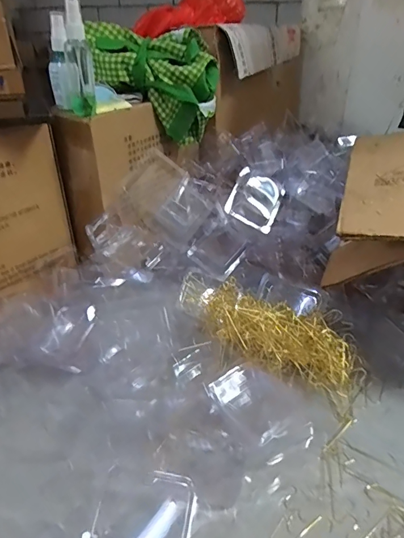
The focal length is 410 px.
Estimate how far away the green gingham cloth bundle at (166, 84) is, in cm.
65.1
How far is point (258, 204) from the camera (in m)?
0.609
